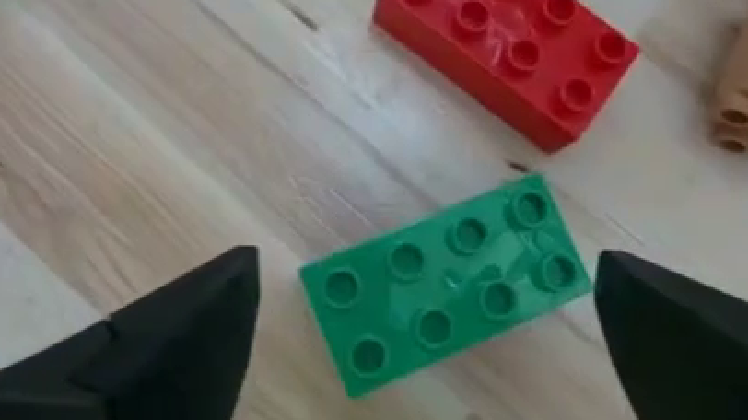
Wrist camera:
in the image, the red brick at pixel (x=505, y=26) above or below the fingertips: above
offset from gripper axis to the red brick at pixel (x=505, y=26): right 0.024 m, up 0.036 m
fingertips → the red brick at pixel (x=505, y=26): 0.076 m
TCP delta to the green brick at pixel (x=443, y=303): right 0.005 m, down 0.021 m, forward 0.021 m
